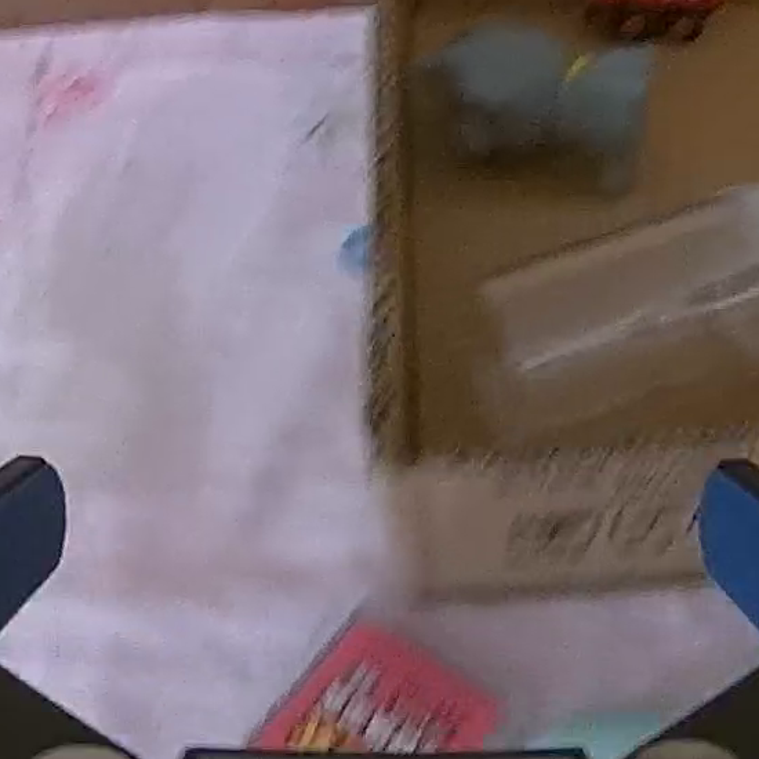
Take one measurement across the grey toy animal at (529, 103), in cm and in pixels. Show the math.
Actual size ≈ 6.5 cm
Endpoints: (440, 88), (644, 123)
Apparent size = √((644 − 440)² + (123 − 88)²) = 207 px
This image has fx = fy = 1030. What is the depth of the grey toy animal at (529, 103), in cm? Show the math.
Distance = focal length × actual size / apparent size = 1030 × 6.5 / 207 = 32.3 cm
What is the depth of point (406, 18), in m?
0.36
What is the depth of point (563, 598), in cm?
25.6
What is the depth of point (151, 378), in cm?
30.6
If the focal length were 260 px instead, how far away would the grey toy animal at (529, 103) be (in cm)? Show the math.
Distance = focal length × actual size / apparent size = 260 × 6.5 / 207 = 8.2 cm
